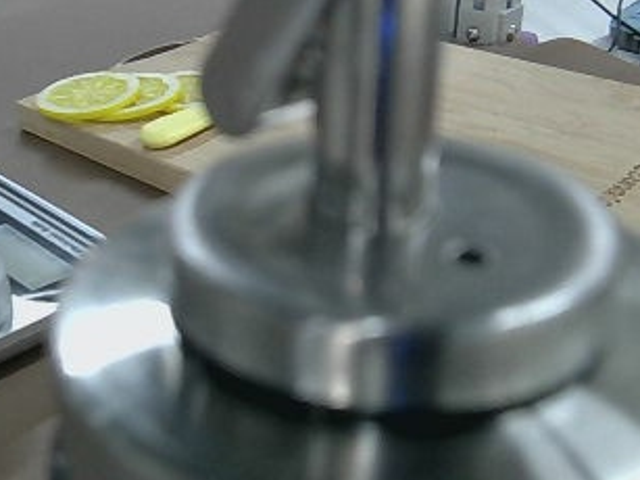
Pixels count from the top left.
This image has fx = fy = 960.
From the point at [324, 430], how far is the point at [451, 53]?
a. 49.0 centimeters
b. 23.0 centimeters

a

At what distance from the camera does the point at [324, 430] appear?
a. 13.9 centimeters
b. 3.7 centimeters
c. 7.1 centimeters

a

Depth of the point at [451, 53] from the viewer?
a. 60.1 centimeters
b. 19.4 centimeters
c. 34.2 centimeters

a

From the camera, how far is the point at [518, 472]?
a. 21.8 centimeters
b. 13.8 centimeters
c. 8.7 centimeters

b

